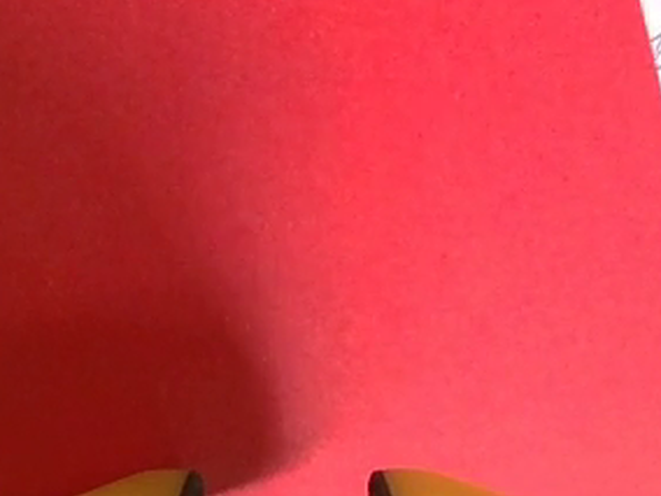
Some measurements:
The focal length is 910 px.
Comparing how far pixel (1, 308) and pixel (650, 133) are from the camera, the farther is pixel (650, 133).
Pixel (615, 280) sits 5.0 inches from the camera.
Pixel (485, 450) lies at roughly 4.8 inches from the camera.
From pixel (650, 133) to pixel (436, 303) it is 1.6 inches.
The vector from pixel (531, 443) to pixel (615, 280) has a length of 1.0 inches.
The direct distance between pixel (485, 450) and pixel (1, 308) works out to 2.7 inches.
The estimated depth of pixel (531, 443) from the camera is 5.0 inches.
